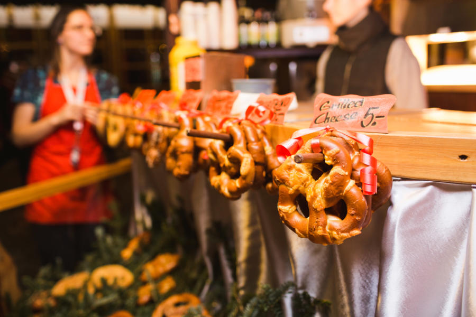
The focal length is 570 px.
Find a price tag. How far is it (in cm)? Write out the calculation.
Position in the image: (354, 111)
Opposite edges: (314, 111), (387, 112)
Apparent size = √((387 − 314)² + (112 − 111)²) = 73 px
Physical size ≈ 12.0 cm
Depth = focal length × physical size / apparent size = 570 × 12.0 / 73 = 93.7 cm
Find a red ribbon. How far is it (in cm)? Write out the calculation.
Position in the image: (316, 148)
Opposite edges: (291, 137), (375, 166)
Apparent size = √((375 − 291)² + (166 − 137)²) = 89 px
Physical size ≈ 13.6 cm
Depth = focal length × physical size / apparent size = 570 × 13.6 / 89 = 87.1 cm
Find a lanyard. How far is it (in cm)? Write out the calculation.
Position in the image: (75, 101)
Opposite edges: (76, 169), (81, 68)
Apparent size = √((81 − 76)² + (169 − 68)²) = 101 px
Physical size ≈ 37.0 cm
Depth = focal length × physical size / apparent size = 570 × 37.0 / 101 = 208.8 cm
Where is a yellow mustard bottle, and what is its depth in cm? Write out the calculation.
Position in the image: (179, 61)
Opposite edges: (173, 90), (188, 38)
Apparent size = √((188 − 173)² + (90 − 38)²) = 54 px
Physical size ≈ 20.1 cm
Depth = focal length × physical size / apparent size = 570 × 20.1 / 54 = 212.2 cm
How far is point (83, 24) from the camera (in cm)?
205.6
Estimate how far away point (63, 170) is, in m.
2.10
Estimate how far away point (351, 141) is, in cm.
86.8
